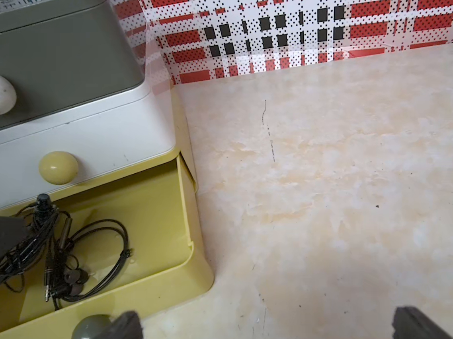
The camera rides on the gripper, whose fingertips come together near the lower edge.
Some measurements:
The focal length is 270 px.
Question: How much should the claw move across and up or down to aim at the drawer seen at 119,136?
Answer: Left: 5.7 in, up: 0.3 in

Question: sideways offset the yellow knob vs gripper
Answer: Left: 7.4 in

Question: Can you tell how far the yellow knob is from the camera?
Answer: Roughly 9.4 in

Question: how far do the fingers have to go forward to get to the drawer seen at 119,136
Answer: Roughly 7.2 in

